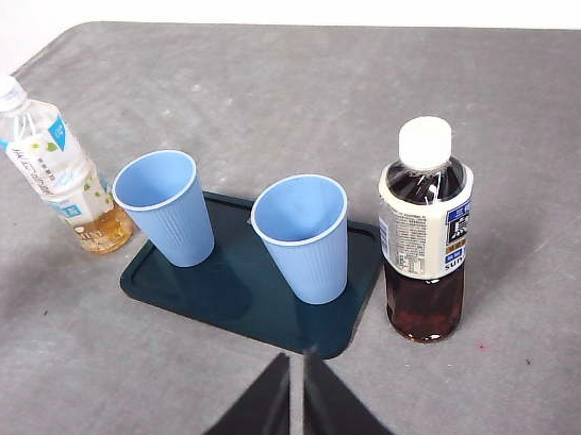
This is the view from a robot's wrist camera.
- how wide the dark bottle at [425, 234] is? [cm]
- approx. 6.0 centimetres
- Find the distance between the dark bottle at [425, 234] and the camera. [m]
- approx. 0.315 metres
